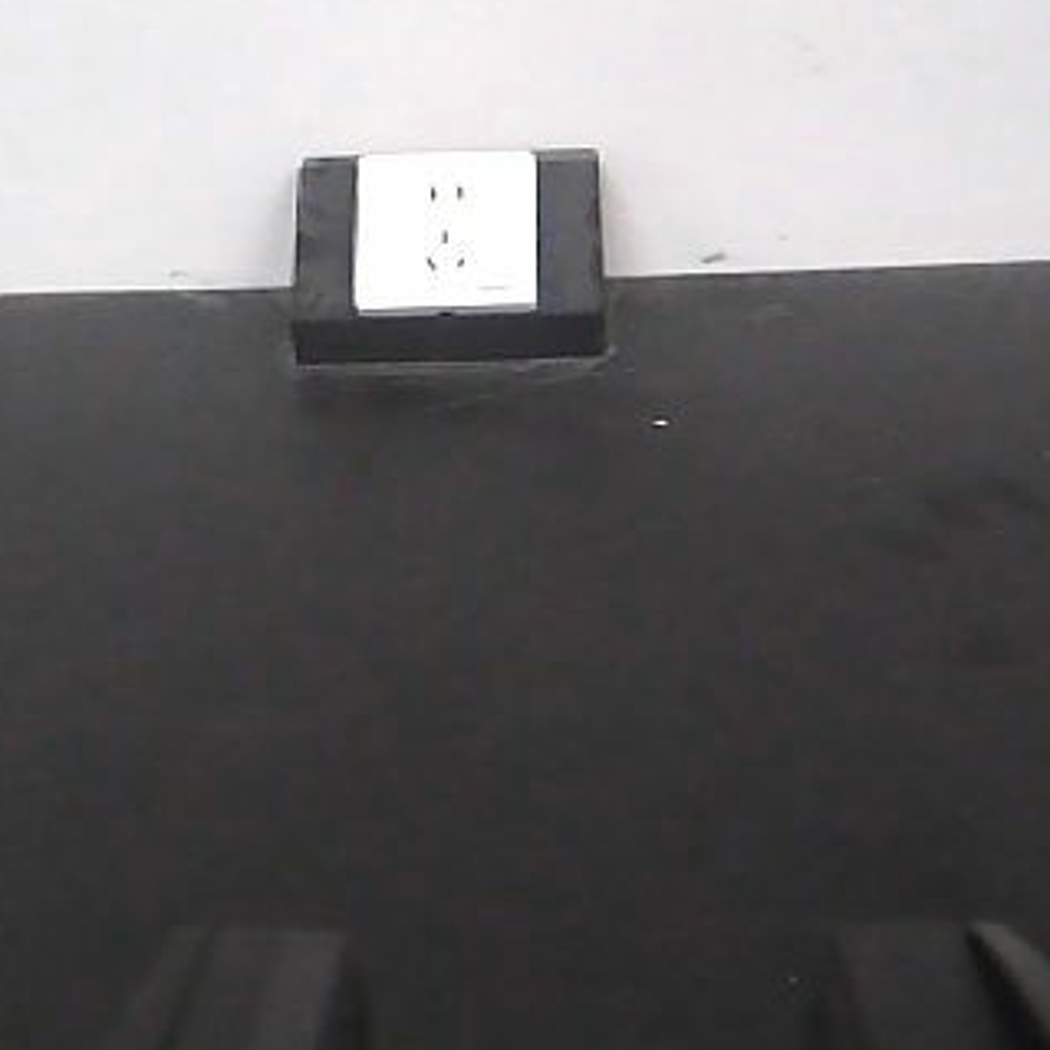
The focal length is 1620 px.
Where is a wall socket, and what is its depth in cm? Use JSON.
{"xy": [446, 218], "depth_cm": 76.2}
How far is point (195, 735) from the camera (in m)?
0.55
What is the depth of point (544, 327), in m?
0.75
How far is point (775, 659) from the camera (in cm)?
56.8
